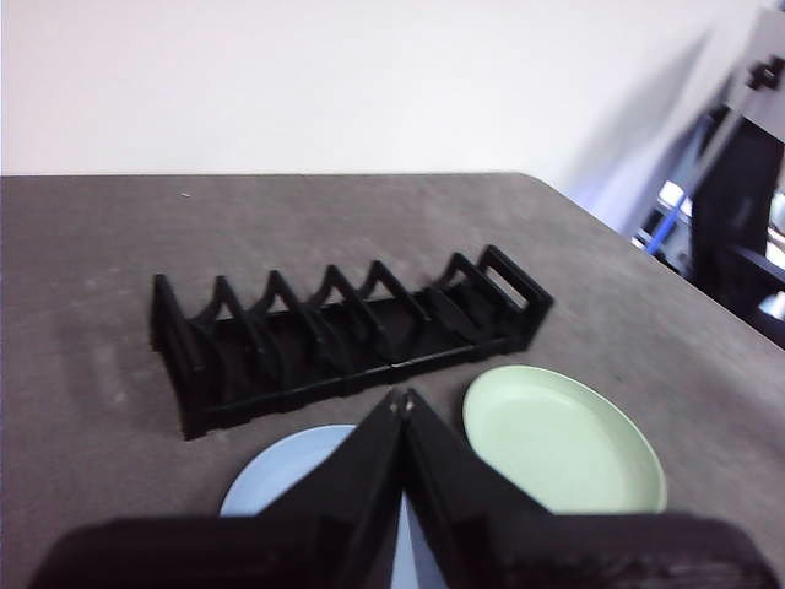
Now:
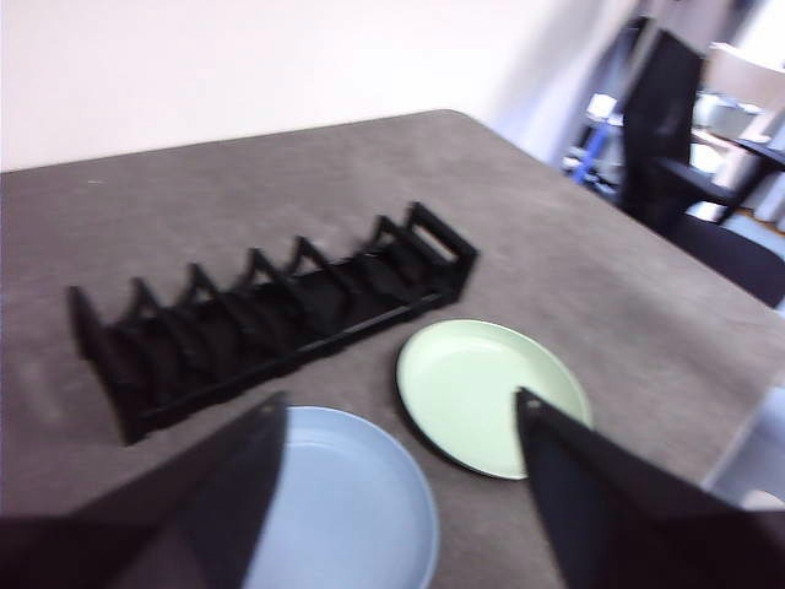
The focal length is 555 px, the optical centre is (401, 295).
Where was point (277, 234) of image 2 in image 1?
[350, 263]
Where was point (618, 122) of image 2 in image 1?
[688, 210]
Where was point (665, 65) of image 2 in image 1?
[740, 158]
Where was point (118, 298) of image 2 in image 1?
[195, 299]
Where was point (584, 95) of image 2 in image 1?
[656, 179]
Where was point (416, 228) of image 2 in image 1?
[490, 270]
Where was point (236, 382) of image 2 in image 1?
[300, 393]
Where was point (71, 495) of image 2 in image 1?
[125, 480]
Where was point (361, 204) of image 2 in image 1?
[432, 246]
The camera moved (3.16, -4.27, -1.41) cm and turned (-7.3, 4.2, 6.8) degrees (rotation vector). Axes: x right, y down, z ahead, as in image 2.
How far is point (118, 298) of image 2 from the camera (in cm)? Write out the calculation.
Match in image 1: (195, 299)
Lens distortion: small
Corrected for the turn = (195, 299) rotated by (7.3, -4.2, -6.8) degrees = (144, 255)
Parallax in y = 255 - 298 = -43 px
Pixels from centre = 255 - 295 = -40 px
Depth = (focal length × move down - pixels from centre × move ahead) / parallax = (555 × (-4.27) - (-40) × (-1.41)) / (-43) = (-2369.85 - 56.4) / (-43) = -2426.25 / (-43) = 56.4 cm
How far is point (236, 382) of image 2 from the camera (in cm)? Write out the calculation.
Match in image 1: (300, 393)
Lens distortion: small
Corrected for the turn = (300, 393) rotated by (7.3, -4.2, -6.8) degrees = (268, 336)
Parallax in y = 336 - 382 = -46 px
Pixels from centre = 336 - 295 = 41 px
Depth = (focal length × move down - pixels from centre × move ahead) / parallax = (555 × (-4.27) - 41 × (-1.41)) / (-46) = (-2369.85 - (-57.81)) / (-46) = -2312.04 / (-46) = 50.3 cm
